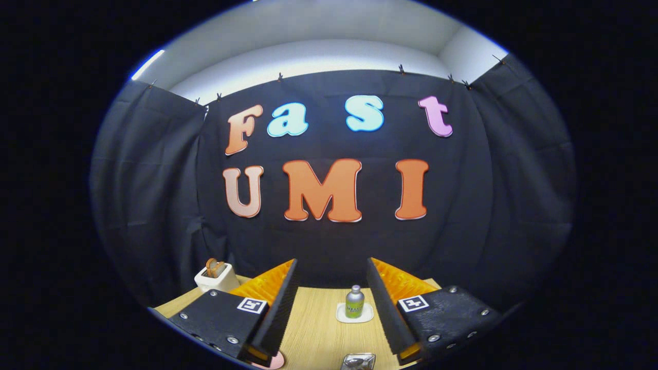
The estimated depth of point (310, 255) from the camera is 752mm.
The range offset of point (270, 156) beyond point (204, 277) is 352mm.
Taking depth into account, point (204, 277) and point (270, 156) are 690mm apart.
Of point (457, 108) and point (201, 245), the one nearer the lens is point (457, 108).
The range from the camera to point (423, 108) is 659mm.
